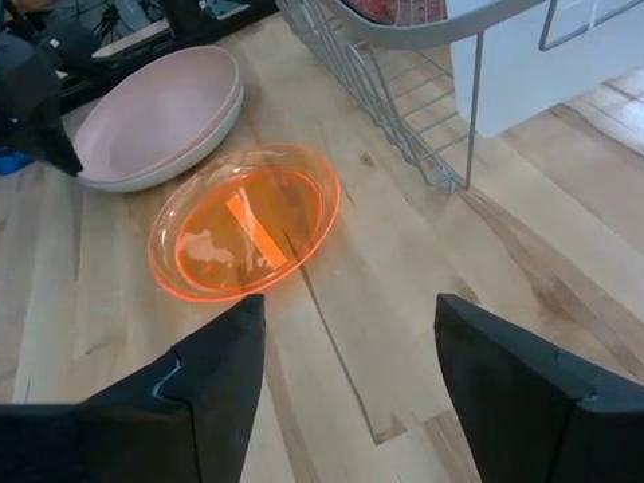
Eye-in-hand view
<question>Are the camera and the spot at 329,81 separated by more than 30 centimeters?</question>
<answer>Yes</answer>
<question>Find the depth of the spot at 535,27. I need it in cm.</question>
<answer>18.7 centimeters</answer>
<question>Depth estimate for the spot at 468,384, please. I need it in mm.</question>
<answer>88 millimeters</answer>
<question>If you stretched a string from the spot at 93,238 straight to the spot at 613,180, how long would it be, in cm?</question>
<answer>40.8 centimeters</answer>
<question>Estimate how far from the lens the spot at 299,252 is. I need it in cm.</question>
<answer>30.7 centimeters</answer>
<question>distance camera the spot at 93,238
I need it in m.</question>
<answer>0.392 meters</answer>
